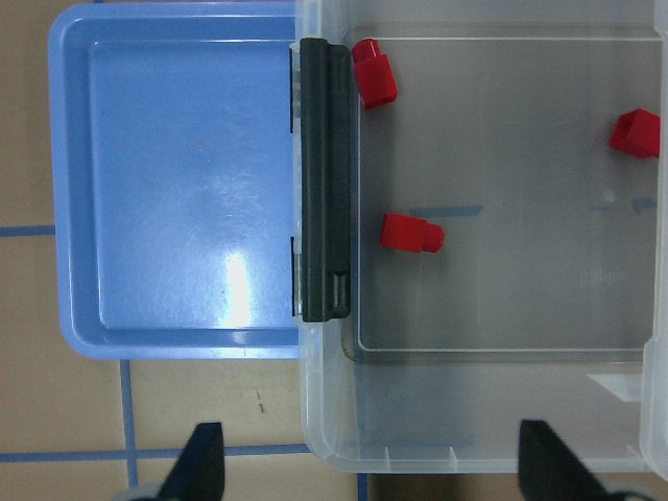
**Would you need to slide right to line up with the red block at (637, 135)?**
yes

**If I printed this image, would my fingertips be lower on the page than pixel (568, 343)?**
yes

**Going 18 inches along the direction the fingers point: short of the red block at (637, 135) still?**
no

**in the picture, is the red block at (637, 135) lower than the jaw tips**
no

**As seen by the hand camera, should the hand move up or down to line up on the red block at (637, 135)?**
up

